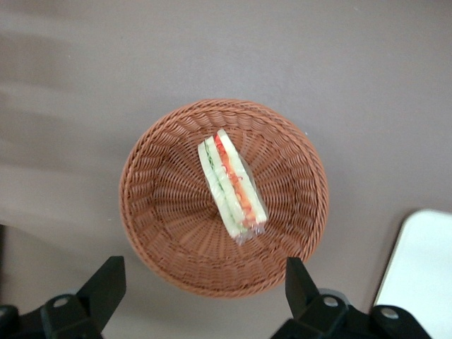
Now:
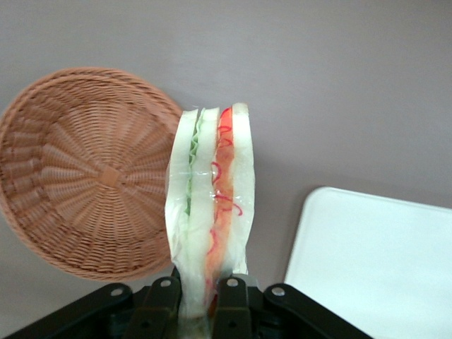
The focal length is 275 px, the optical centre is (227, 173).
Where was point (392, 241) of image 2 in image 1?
out of view
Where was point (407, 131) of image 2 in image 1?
out of view
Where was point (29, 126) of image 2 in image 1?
[154, 151]
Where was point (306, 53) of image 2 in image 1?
[416, 85]
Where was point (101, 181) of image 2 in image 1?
[212, 202]
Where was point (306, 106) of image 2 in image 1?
[411, 135]
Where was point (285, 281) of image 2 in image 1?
[376, 298]
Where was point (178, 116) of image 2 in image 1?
[305, 146]
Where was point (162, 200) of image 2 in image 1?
[270, 221]
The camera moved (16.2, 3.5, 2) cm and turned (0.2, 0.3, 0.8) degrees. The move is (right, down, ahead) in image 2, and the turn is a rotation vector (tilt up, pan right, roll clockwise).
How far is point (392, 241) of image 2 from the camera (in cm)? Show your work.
In image 1: out of view, so can't triangulate
Estimated depth ≈ 43.3 cm
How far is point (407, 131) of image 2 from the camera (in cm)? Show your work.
In image 1: out of view, so can't triangulate
Estimated depth ≈ 39.9 cm
